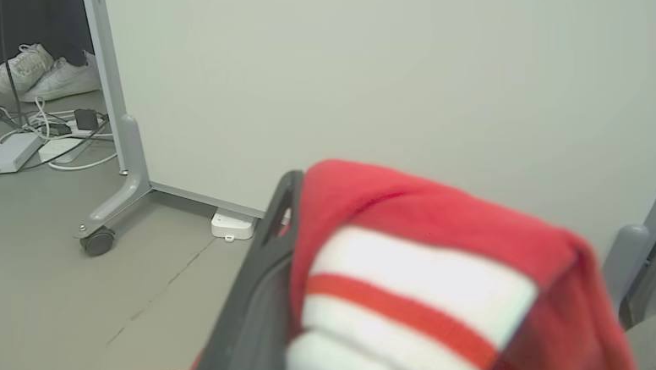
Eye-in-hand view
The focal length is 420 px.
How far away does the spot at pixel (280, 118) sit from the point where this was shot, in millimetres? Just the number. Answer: 754
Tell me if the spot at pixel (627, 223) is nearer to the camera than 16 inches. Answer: No.
